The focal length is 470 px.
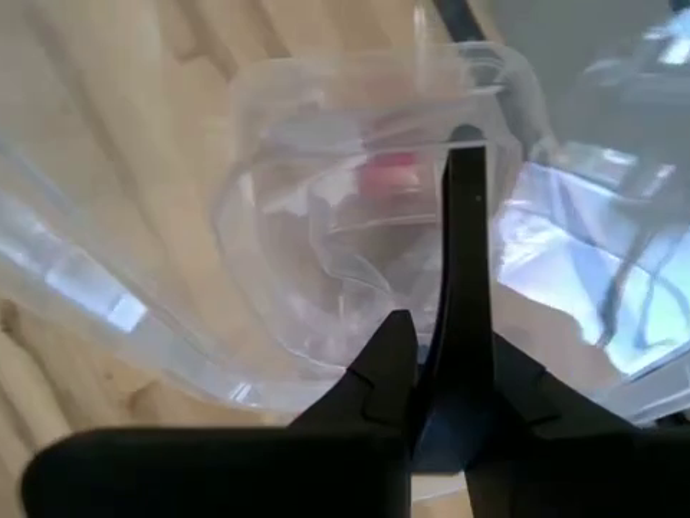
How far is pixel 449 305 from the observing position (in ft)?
0.221

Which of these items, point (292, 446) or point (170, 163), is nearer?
point (292, 446)

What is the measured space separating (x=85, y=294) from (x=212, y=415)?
139mm

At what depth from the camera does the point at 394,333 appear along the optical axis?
0.295ft

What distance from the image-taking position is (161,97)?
1.317 ft

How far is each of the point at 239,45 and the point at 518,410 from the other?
417mm

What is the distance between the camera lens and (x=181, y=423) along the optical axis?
38.5cm

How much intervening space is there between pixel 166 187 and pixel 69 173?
0.244 feet

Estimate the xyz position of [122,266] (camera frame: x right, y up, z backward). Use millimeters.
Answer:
(-177, -6, -392)

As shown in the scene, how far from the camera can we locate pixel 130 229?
1.292 ft

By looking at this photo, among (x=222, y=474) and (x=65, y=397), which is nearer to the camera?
(x=222, y=474)

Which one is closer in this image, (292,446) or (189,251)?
(292,446)

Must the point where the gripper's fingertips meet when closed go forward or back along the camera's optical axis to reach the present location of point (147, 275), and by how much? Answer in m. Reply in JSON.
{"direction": "forward", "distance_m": 0.285}

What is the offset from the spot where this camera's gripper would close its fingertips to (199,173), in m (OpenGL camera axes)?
(-0.141, 0.089, -0.292)

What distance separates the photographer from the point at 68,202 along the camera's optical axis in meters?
0.392

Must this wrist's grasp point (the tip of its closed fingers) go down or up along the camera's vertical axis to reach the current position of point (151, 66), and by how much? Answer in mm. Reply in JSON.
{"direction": "up", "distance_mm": 178}

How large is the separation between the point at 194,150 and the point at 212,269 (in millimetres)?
101

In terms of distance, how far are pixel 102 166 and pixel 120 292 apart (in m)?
0.103

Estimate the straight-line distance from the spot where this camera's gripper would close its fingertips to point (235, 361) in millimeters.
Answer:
300

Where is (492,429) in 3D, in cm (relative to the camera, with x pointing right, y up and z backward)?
(2.3, -2.6, -7.0)

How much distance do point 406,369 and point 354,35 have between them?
0.400 m

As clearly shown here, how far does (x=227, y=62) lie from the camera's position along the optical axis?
40.6cm

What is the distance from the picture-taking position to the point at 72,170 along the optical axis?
39.4 centimetres

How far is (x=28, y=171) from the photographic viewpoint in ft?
1.284

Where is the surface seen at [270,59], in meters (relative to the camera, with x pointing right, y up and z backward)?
(-0.063, 0.171, -0.407)
